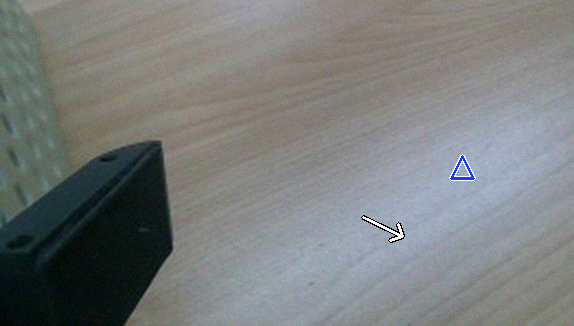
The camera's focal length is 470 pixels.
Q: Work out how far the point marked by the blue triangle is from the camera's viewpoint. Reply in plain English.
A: The distance from the camera to the point marked by the blue triangle is 202 mm.
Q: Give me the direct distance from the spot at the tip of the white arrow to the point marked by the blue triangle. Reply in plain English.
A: Between the spot at the tip of the white arrow and the point marked by the blue triangle, the distance is 43 mm.
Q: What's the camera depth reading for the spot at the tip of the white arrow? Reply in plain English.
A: The spot at the tip of the white arrow appears at a camera distance of 192 mm.
